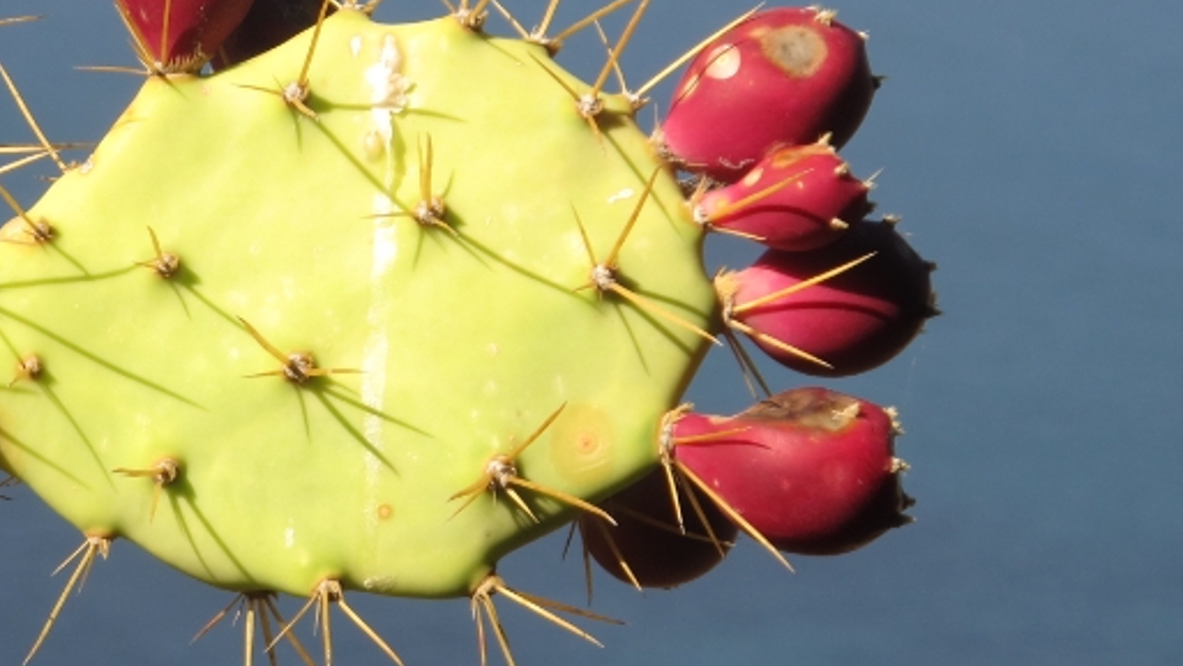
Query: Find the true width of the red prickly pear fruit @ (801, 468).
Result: 3.9 cm.
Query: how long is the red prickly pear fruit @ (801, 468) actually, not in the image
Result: 5.8 cm.
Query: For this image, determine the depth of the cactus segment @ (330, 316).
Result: 79.5 cm.
